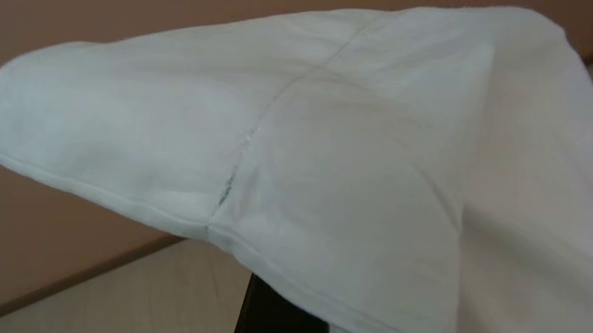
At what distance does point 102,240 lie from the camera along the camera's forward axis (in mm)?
1068

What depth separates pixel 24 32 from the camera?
68.2cm

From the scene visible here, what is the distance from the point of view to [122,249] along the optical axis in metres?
1.091

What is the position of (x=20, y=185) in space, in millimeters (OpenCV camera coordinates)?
(-631, 44, 865)

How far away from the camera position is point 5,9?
2.132 ft

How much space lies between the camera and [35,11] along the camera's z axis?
672 mm

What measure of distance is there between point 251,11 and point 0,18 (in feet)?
1.462

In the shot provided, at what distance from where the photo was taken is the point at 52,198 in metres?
0.918

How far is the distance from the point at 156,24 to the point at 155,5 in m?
0.035

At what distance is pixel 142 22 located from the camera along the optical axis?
2.472 feet

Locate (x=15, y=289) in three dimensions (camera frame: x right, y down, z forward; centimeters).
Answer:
(-79.9, 34.9, 106.4)

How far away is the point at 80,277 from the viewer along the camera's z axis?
3.648 feet
